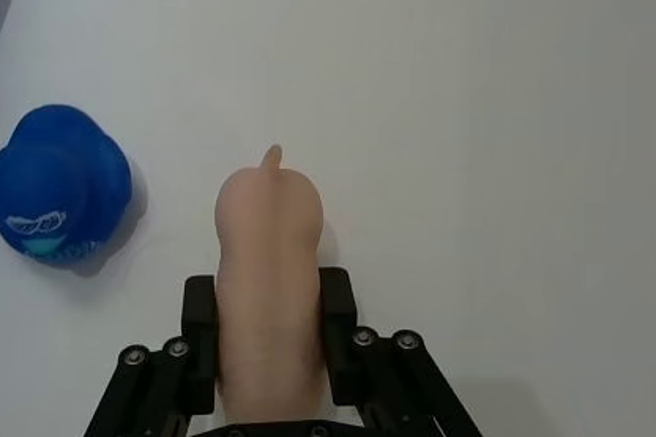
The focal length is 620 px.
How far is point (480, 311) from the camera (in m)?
0.193
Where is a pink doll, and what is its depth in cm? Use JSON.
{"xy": [267, 232], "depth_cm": 16.9}
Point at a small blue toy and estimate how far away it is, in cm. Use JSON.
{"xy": [60, 186], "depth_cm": 17.6}
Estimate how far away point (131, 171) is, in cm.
21.8
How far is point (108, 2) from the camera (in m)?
0.251
